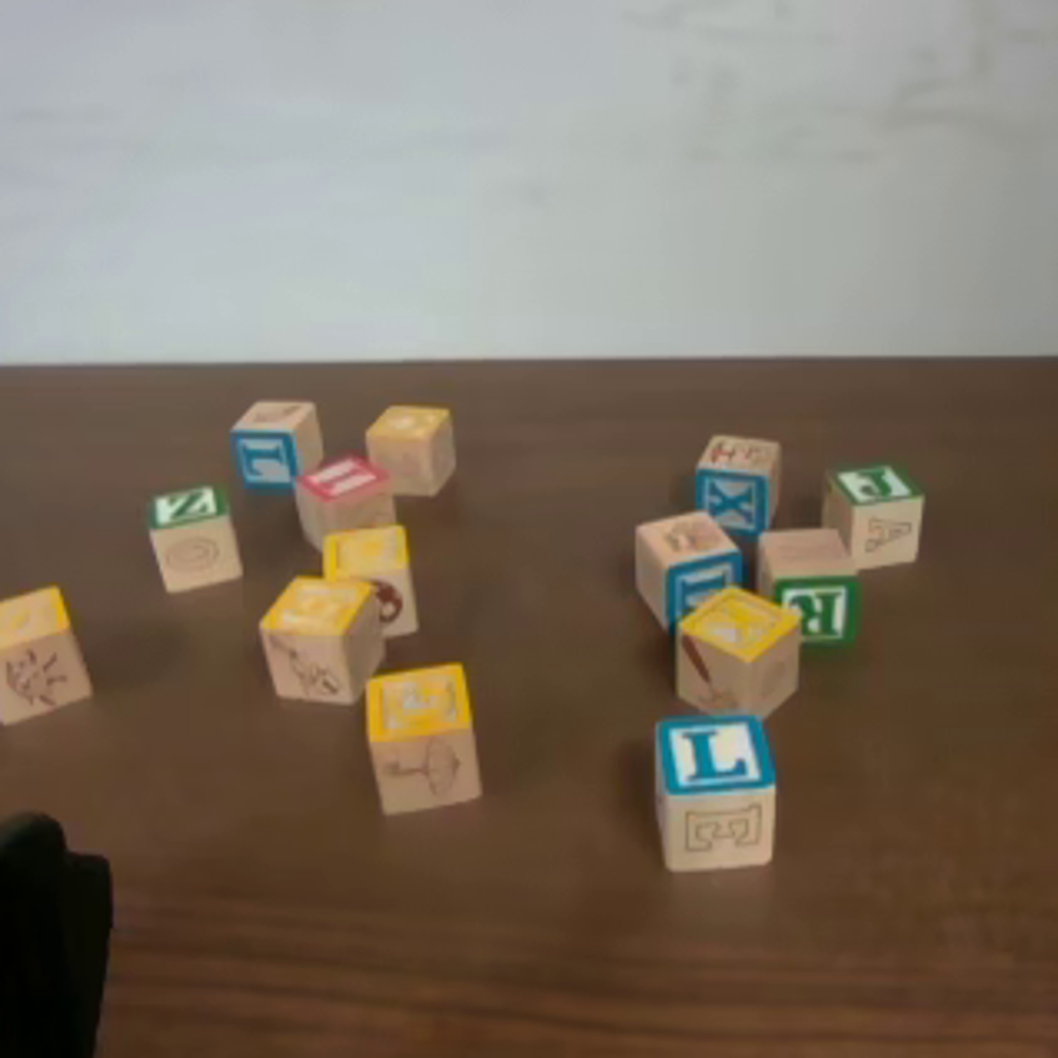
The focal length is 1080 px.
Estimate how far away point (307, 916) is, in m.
0.30
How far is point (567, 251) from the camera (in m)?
0.61
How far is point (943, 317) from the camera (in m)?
0.61
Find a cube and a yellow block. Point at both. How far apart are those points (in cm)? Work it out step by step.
Cube: pixel (28, 653), depth ≈ 37.3 cm
Yellow block: pixel (410, 700), depth ≈ 33.2 cm
Offset in the image plane ≈ 14.1 cm
Depth offset = 37.3 - 33.2 = 4.1 cm
Distance = √(offset in the image plane² + depth offset²) = √(14.1² + 4.1²) = 14.7 cm
